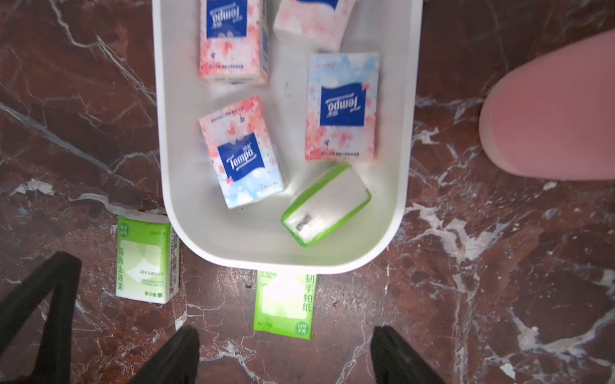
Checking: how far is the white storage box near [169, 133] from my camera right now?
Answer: Approximately 16.4 cm.
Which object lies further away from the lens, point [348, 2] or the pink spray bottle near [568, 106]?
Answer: My answer is point [348, 2].
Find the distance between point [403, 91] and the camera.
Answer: 16.0 cm from the camera.
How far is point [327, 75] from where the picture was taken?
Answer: That's 18.6 cm.
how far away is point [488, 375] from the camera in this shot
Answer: 24.6 cm, roughly.
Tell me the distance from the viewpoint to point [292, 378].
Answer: It's about 25.3 cm away.
